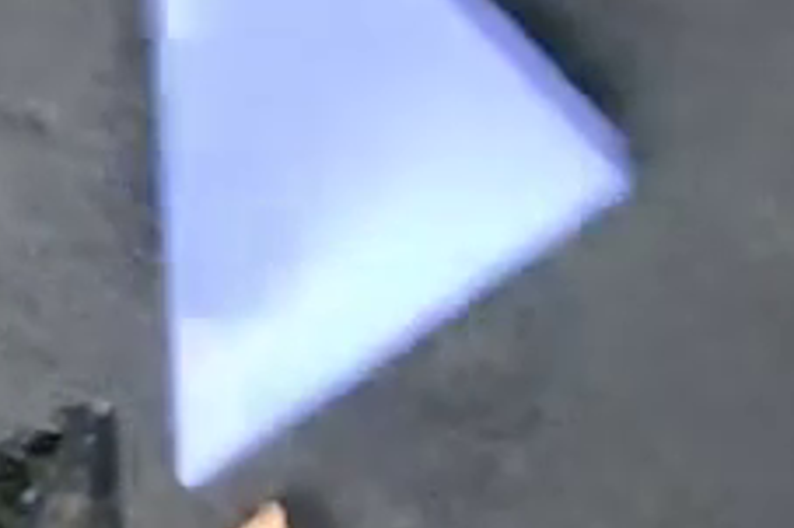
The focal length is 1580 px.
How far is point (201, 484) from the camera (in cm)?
15.2
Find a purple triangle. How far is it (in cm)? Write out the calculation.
Location: (372, 148)
Opposite edges: (159, 88), (550, 65)
Apparent span = √((550 − 159)² + (88 − 65)²) = 392 px
Real span ≈ 3.0 cm
Depth = focal length × real span ÷ apparent span = 1580 × 3.0 ÷ 392 = 12.1 cm
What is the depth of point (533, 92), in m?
0.122
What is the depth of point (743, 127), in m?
0.128
